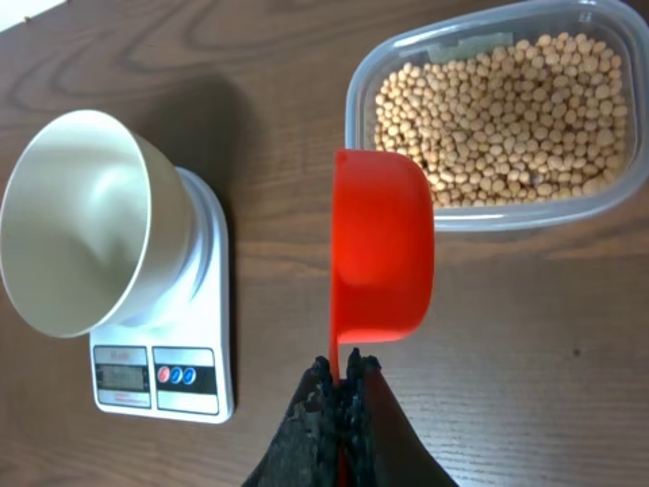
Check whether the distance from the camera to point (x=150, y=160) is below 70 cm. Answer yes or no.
yes
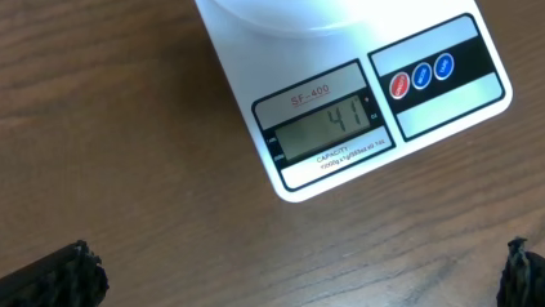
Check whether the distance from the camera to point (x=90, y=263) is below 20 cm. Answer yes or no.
yes
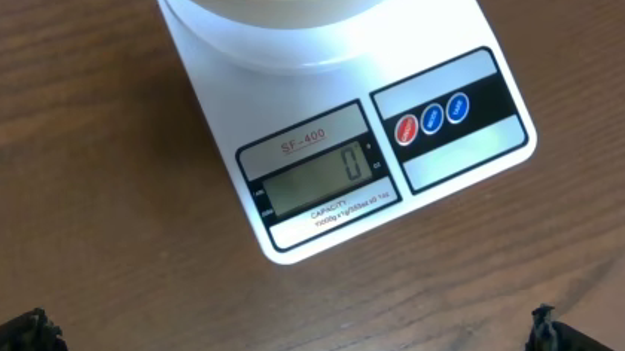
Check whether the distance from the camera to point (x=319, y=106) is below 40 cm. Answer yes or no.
yes
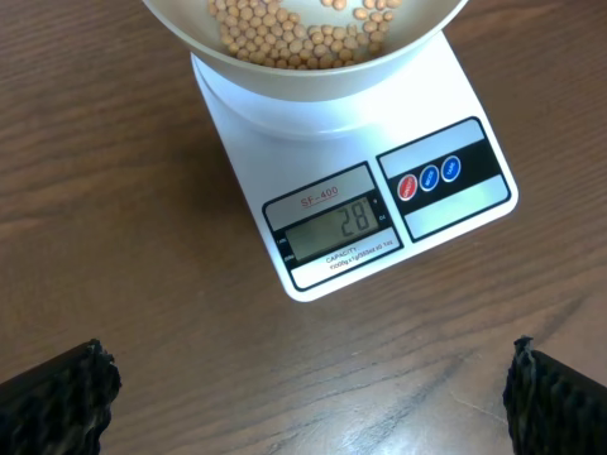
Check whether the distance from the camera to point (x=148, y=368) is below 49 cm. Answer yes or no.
yes
